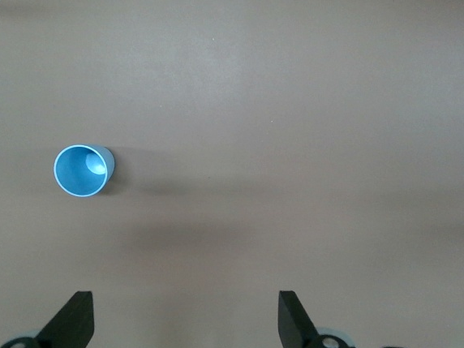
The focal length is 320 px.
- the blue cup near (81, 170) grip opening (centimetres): 9.0
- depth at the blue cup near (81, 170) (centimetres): 53.8
